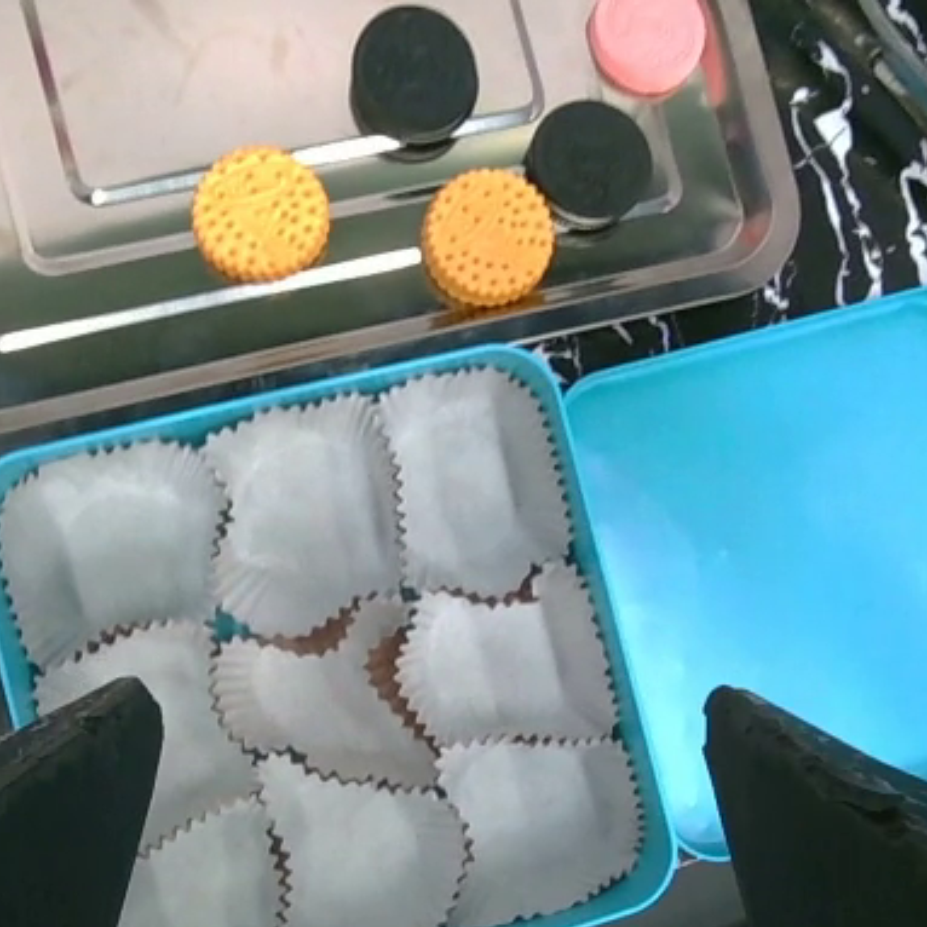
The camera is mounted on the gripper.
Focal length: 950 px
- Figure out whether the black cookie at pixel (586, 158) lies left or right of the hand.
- right
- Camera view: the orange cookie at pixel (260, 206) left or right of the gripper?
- left
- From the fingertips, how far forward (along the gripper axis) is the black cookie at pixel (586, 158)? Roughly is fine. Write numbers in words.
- twenty-six centimetres
